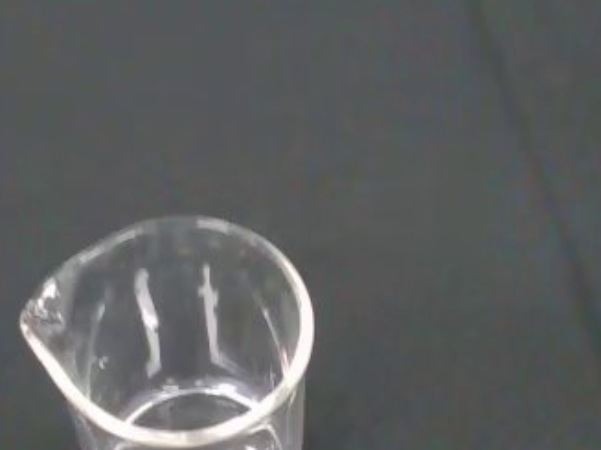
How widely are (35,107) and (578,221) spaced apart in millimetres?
219

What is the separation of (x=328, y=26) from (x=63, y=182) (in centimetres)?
13.8

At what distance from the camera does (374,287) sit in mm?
404

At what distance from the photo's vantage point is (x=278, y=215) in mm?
423

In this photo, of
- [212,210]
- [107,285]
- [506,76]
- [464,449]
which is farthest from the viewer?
[506,76]

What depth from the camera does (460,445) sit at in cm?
36.6

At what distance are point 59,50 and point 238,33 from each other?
0.077 metres

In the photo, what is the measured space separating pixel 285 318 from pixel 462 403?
10.8 centimetres

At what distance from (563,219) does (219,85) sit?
149 millimetres

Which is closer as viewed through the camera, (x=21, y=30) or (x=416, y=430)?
(x=416, y=430)

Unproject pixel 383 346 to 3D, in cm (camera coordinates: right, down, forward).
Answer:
(2.9, 4.2, 38.9)

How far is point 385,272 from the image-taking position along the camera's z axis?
40.8 cm

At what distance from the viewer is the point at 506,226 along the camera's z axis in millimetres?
423

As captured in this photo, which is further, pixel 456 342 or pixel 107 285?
pixel 456 342

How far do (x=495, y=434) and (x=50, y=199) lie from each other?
0.186 metres

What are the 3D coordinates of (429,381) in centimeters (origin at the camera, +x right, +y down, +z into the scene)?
(4.3, 5.3, 38.0)

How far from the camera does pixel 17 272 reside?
40.3 centimetres

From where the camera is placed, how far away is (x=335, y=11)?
49.6 centimetres

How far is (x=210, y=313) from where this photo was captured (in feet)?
1.045

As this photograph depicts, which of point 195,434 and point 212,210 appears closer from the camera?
point 195,434

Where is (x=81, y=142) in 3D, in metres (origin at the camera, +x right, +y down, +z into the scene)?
(-0.087, -0.033, 0.445)

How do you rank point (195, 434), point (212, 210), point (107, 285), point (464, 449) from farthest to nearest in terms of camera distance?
1. point (212, 210)
2. point (464, 449)
3. point (107, 285)
4. point (195, 434)

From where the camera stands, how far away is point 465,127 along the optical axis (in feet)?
1.492
